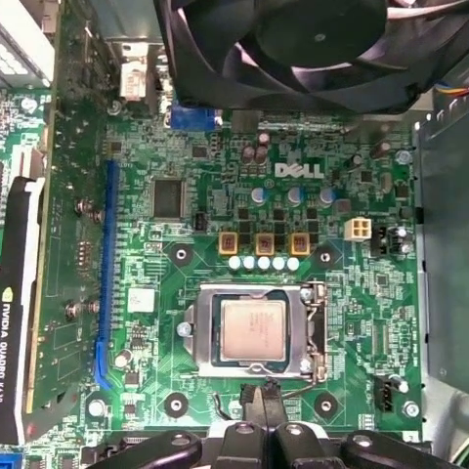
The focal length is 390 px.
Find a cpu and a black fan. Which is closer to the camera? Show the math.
Cpu: at (253, 333), depth ≈ 19.1 cm
Black fan: at (315, 50), depth ≈ 11.8 cm
Comparison: 11.8 < 19.1
Answer: black fan
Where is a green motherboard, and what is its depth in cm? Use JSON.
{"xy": [334, 294], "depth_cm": 20.1}
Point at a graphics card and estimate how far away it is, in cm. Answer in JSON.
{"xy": [17, 304], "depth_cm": 12.6}
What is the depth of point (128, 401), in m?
0.191
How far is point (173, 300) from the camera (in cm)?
19.8
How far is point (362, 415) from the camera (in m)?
0.195
